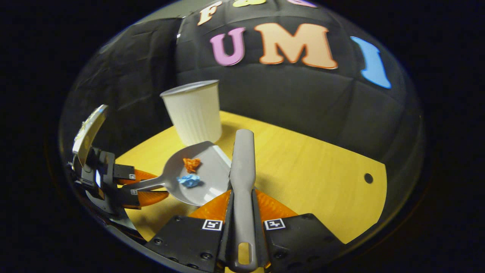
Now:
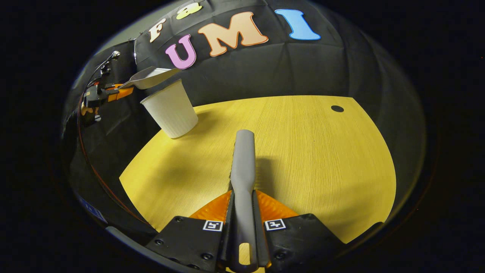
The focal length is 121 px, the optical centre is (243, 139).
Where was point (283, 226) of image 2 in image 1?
on the gripper
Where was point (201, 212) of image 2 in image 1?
on the gripper
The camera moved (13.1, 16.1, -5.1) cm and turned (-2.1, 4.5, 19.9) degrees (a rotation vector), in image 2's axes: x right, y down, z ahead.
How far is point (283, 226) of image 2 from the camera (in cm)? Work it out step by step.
In image 1: it moves with the camera, so can't triangulate
Depth ≈ 6.1 cm
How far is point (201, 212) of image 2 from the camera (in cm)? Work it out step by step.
In image 1: it moves with the camera, so can't triangulate
Depth ≈ 8.9 cm
